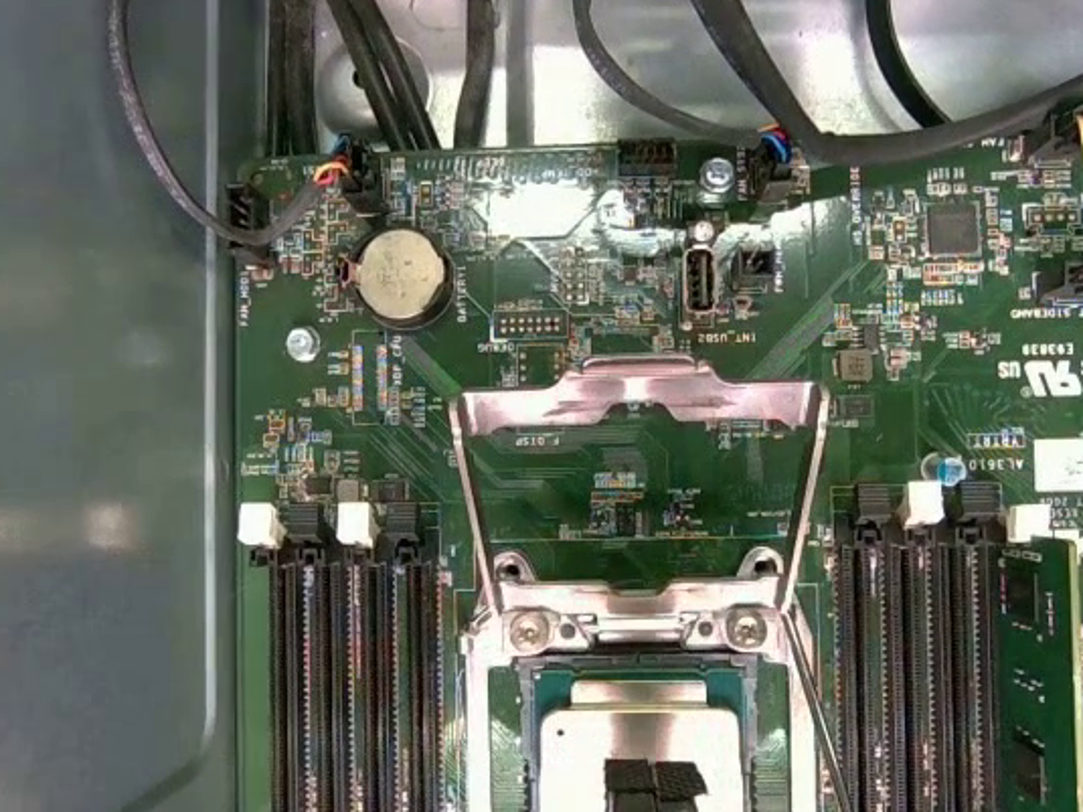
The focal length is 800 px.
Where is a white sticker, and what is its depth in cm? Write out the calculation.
Pixel: (1063, 466)
Edge pixels: (1064, 438), (1064, 493)
Apparent size = 493 − 438 = 55 px
Real size ≈ 1.2 cm
Distance = focal length × real size ÷ apparent size = 800 × 1.2 ÷ 55 = 17.5 cm
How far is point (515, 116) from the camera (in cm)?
19.8
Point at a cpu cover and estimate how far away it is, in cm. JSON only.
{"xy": [632, 389], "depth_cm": 17.0}
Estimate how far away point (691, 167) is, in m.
0.18
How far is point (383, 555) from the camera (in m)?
0.17
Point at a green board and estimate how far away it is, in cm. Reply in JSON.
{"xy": [642, 497], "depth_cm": 17.8}
